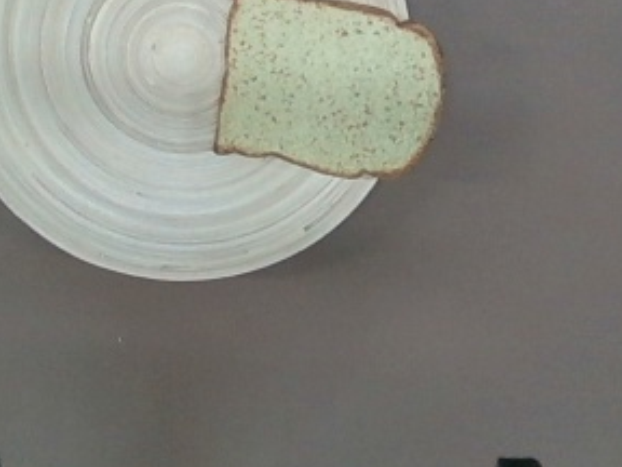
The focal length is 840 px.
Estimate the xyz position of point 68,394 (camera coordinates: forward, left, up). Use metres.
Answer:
(0.663, 0.189, -0.124)

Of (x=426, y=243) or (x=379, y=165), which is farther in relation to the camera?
(x=426, y=243)

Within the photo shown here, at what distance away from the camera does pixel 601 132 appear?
0.590m

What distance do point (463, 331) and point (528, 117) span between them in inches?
6.79

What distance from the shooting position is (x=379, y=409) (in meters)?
0.675

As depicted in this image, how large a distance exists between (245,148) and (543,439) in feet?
1.141

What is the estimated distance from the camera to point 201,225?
1.904ft

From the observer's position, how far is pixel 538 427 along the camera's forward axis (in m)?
0.685

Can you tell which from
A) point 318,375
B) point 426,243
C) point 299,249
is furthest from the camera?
point 318,375

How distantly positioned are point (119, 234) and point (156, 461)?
21.2 centimetres

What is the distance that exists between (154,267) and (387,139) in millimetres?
185

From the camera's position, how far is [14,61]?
0.536m

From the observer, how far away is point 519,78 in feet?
1.885

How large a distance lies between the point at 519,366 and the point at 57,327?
0.356 metres

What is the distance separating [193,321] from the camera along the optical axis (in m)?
0.642

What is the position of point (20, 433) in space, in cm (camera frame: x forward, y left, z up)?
(67.5, 23.0, -15.7)

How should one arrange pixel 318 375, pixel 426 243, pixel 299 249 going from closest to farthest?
1. pixel 299 249
2. pixel 426 243
3. pixel 318 375

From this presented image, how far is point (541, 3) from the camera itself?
554 mm

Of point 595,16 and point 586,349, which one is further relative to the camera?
point 586,349

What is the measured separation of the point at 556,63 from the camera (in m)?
0.571

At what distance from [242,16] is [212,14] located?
2.9 centimetres

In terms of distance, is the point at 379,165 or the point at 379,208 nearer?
the point at 379,165

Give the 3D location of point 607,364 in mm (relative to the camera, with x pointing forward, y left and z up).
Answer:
(664, -231, -100)
